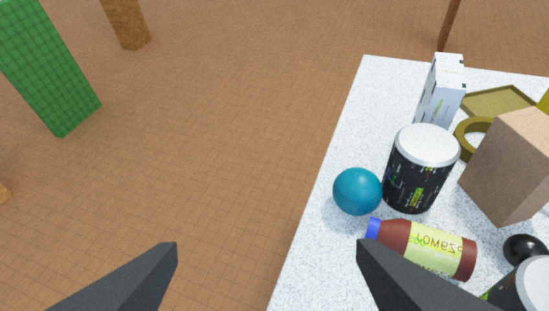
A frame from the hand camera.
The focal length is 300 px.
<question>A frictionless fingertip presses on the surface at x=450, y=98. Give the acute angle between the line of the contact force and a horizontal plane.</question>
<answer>roughly 0°</answer>
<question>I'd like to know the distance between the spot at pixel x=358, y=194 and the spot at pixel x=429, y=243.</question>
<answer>roughly 0.095 meters</answer>
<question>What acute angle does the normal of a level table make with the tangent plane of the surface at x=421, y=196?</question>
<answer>roughly 0°</answer>
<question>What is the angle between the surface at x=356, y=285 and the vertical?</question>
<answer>roughly 90°</answer>
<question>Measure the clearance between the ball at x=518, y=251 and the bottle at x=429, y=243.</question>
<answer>roughly 0.040 meters</answer>
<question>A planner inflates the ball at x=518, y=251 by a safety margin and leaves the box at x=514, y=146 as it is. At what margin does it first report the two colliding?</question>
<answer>roughly 0.020 meters</answer>
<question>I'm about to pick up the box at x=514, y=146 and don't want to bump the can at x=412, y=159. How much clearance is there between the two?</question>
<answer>roughly 0.044 meters</answer>
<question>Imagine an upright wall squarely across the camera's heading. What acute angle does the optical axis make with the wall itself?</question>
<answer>roughly 43°</answer>
